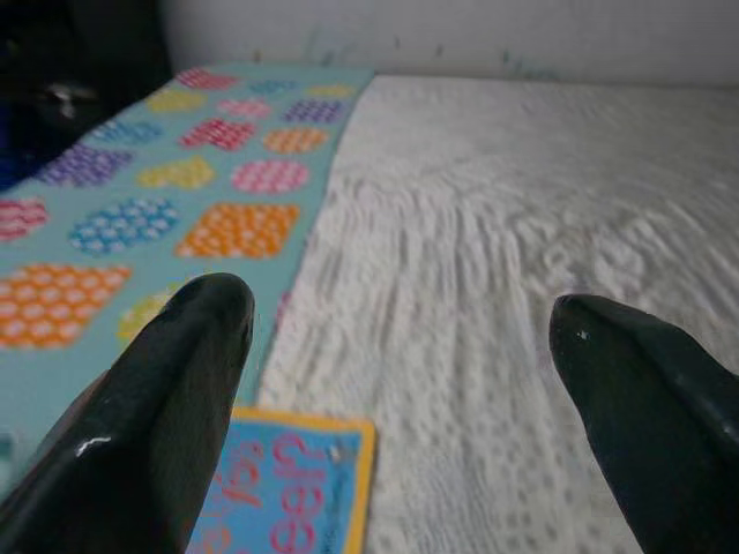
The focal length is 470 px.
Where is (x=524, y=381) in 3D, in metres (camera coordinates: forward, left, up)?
(0.404, -0.127, -0.088)

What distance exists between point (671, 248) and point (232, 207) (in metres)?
0.584

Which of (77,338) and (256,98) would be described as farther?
(256,98)

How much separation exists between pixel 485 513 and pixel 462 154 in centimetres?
65.2

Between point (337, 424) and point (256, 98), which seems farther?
point (256, 98)

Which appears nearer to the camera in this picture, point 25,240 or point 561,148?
point 25,240

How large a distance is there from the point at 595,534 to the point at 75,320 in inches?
19.14

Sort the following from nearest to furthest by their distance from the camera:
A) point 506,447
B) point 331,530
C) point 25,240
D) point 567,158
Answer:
1. point 331,530
2. point 506,447
3. point 25,240
4. point 567,158

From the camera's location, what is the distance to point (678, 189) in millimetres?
730

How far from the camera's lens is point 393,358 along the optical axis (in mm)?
425

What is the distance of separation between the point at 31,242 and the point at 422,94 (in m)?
0.894

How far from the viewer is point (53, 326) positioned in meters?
0.454

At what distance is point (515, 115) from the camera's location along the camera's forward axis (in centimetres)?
102.3

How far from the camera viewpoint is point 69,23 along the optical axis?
0.991 meters

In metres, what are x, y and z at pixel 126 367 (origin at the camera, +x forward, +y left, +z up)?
(0.064, 0.034, -0.012)

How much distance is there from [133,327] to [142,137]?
0.551m

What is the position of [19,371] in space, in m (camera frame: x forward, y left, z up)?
(0.405, 0.313, -0.080)

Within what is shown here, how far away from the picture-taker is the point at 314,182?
73.2cm

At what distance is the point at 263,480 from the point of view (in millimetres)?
318

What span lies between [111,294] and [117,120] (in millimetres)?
585

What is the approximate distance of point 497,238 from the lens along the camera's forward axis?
0.599 metres

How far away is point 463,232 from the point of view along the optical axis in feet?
2.009

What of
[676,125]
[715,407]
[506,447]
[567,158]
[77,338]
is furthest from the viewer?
[676,125]
